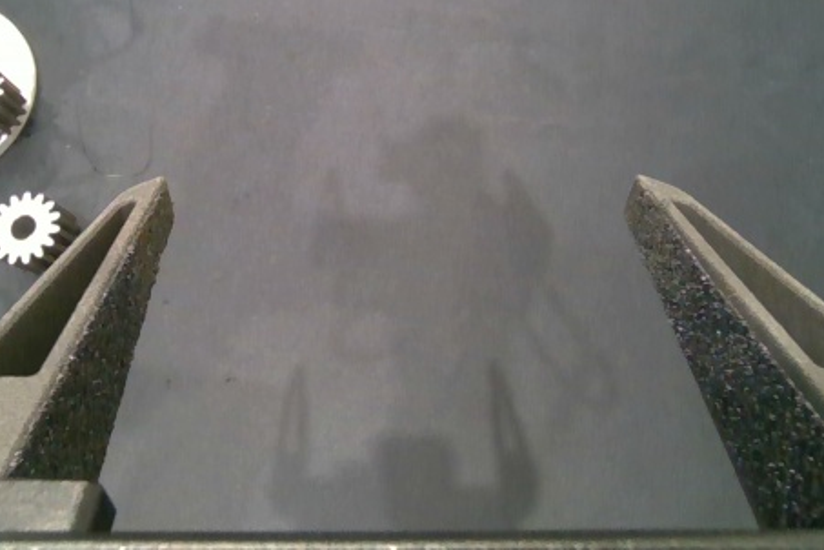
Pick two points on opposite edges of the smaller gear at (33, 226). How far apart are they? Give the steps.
Physical size ≈ 4.0 cm
Endpoints: (8, 262), (52, 201)
Size in the image = √((52 - 8)² + (262 - 201)²) = 75 px
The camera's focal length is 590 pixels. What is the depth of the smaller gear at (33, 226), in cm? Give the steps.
Depth = focal length × physical size / size in the image = 590 × 4.0 / 75 = 31.5 cm
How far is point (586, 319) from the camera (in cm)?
32.1
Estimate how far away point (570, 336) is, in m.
0.319
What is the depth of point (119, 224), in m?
0.108
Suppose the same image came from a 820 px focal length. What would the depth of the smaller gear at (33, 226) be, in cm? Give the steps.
Depth = focal length × physical size / size in the image = 820 × 4.0 / 75 = 43.7 cm
